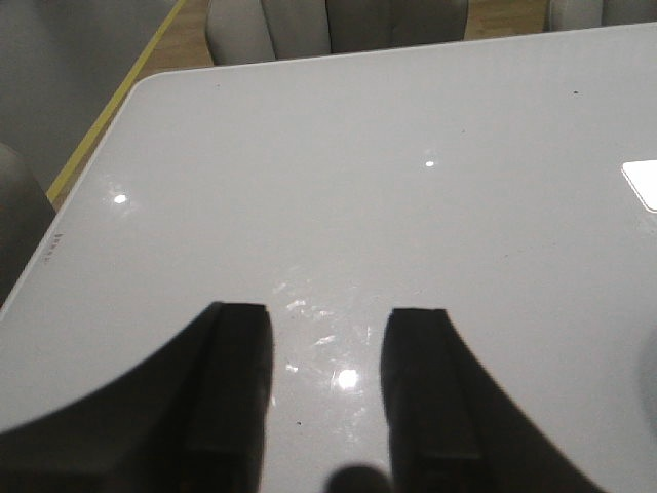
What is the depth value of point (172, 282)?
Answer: I'd say 48.1 cm.
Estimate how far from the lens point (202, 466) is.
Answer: About 7.5 cm.
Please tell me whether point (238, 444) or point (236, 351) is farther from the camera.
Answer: That's point (236, 351).
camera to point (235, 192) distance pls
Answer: The camera is 57.3 cm from point (235, 192).
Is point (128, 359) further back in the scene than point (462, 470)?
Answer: Yes.
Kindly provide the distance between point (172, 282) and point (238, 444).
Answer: It comes to 43.0 cm.
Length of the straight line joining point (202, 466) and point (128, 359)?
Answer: Close to 38.6 cm.
